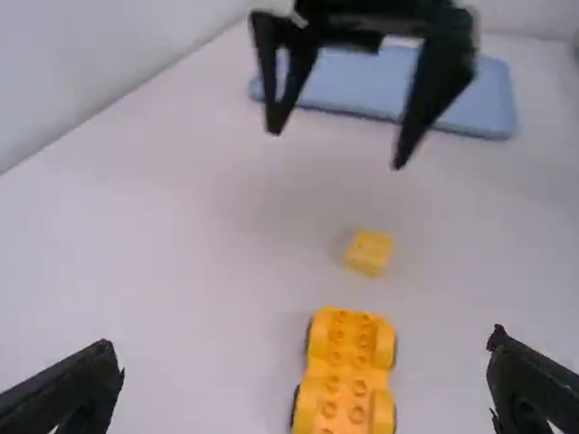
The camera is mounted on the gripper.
Camera-to-yellow block at [370, 252] range (cm)?
Answer: 31.4
Judge whether point [35, 254] lies more than 63 cm away from the camera.
Answer: nope
Along the viewing direction, how far away is point [572, 342] (cm)?
Answer: 27.1
Distance from camera to point [247, 280]: does it exceed 10 cm?
Answer: yep
how far away is the yellow block at [370, 252] from point [311, 254]
I need it in cm.
Answer: 5.4
Point [572, 342] to point [35, 254], how far (cm)?
Answer: 45.0
